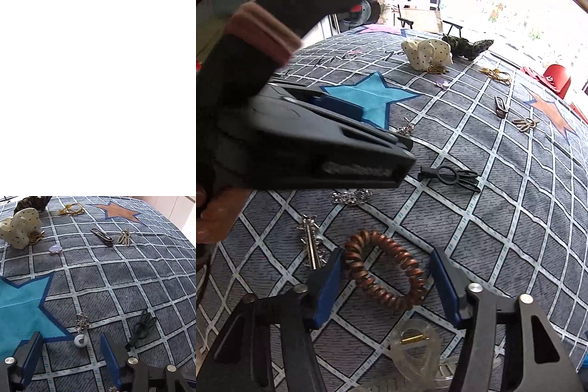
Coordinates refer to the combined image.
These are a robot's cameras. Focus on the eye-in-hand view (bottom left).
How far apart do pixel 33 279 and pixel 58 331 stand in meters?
0.072

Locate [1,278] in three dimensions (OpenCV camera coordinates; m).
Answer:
(-0.121, -0.021, 0.140)

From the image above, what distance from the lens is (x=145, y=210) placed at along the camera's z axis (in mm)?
370

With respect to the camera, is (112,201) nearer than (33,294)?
No

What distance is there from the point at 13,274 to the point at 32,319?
70 millimetres

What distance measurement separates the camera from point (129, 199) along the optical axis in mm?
400

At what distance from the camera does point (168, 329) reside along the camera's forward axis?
0.481ft

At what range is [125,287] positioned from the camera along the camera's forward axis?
168 mm

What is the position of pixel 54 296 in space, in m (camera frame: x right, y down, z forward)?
(-0.047, 0.002, 0.141)

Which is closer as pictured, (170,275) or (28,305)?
(28,305)

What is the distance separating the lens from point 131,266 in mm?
188

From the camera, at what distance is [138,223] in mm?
283

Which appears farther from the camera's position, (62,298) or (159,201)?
(159,201)

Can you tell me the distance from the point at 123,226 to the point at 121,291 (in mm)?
165

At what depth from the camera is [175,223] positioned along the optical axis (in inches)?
46.35

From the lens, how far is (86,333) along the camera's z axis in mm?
127

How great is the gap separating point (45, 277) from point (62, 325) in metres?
0.063
